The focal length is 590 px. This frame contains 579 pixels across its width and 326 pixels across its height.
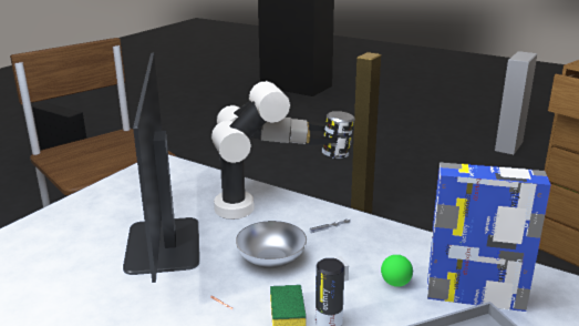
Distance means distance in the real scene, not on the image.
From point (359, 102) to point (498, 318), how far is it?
52.89 inches

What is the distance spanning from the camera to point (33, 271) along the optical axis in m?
1.297

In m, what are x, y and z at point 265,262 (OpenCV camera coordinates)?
(-0.053, 0.211, 1.255)

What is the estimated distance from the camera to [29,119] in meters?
2.190

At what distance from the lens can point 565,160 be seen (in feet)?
7.426

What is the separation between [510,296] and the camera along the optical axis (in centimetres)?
116.3

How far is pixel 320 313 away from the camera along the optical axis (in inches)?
43.62

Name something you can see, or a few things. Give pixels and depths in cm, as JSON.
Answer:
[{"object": "box", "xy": [486, 234], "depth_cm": 111.8}, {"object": "bowl", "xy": [271, 243], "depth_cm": 138.1}, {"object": "ball", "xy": [396, 270], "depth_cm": 120.8}, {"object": "can", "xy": [329, 293], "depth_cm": 108.1}]

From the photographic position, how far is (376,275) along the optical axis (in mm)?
1280

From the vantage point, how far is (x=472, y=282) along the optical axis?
116.8 cm

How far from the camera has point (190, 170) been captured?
5.788ft

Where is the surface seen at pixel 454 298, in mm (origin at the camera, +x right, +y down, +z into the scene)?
(330, 272, 1192)
